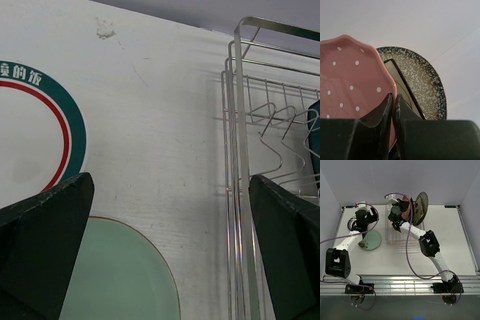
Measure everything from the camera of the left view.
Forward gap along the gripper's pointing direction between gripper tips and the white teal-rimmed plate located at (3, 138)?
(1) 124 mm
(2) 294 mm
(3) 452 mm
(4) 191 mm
(1)
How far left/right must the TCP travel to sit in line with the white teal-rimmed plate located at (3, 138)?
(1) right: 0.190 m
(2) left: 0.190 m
(2)
